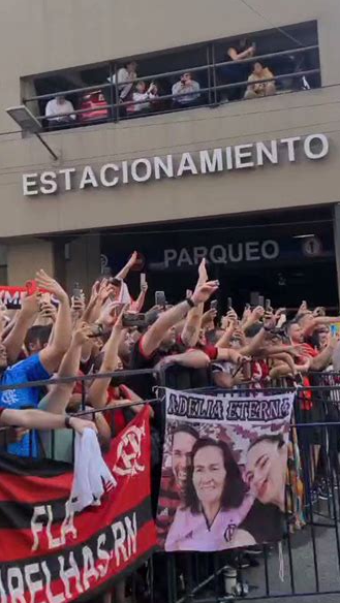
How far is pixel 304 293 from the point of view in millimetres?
18685

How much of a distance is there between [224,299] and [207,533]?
46.6 ft

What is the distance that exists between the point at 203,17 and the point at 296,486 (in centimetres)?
1259

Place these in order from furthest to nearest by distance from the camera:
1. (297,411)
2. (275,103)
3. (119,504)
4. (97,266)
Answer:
(97,266)
(275,103)
(297,411)
(119,504)

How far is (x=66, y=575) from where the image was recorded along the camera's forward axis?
3851 mm

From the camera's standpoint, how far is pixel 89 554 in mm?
4019

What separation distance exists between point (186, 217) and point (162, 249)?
2.18 meters

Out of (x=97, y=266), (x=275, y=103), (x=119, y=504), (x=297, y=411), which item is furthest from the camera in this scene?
(x=97, y=266)

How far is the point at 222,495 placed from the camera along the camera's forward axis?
470 cm

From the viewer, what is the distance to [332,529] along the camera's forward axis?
6845mm

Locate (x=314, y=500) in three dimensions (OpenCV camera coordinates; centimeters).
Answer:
(118, 162, 624)

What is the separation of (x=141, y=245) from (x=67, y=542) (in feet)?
47.6

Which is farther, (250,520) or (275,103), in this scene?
(275,103)

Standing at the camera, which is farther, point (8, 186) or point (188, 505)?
point (8, 186)

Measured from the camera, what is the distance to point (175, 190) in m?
16.0

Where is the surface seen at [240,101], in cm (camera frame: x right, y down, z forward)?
(146, -416, 1537)

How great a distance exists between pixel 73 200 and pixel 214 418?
12.9 meters

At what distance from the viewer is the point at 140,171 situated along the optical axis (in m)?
16.2

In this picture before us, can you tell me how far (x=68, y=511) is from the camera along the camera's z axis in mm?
3879

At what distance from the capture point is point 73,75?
18062 mm

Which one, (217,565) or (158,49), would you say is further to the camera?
(158,49)

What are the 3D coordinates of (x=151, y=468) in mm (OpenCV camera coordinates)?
(-116, 1040, 4776)

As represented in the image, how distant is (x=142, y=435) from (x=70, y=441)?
61 cm
